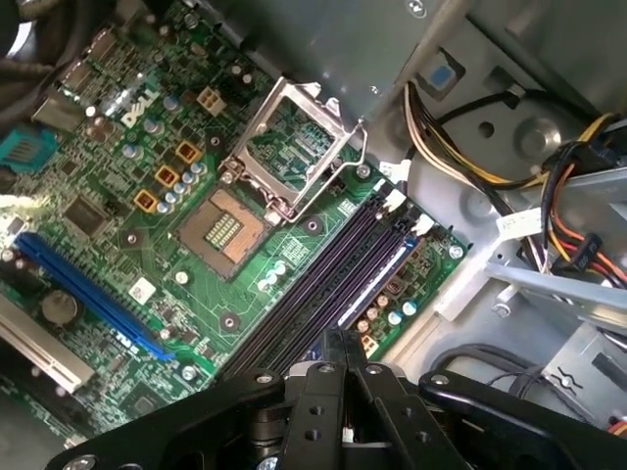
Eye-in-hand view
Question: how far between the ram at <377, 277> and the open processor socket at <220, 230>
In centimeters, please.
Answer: Approximately 9.4 cm.

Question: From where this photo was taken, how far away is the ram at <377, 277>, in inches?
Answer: Estimated at 8.5 in.

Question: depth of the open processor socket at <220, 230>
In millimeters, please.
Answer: 225 mm or so.

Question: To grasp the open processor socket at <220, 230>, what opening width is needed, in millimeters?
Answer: About 40 mm across.

